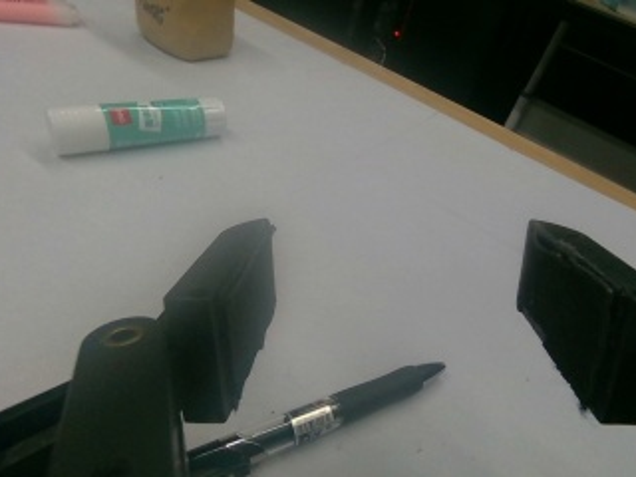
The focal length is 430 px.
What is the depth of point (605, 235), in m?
0.328
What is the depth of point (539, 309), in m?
0.092
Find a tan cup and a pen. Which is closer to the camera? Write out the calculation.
Tan cup: at (185, 24), depth ≈ 34.9 cm
Pen: at (231, 454), depth ≈ 14.1 cm
Comparison: 14.1 < 34.9
Closer: pen
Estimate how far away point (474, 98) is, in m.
1.668
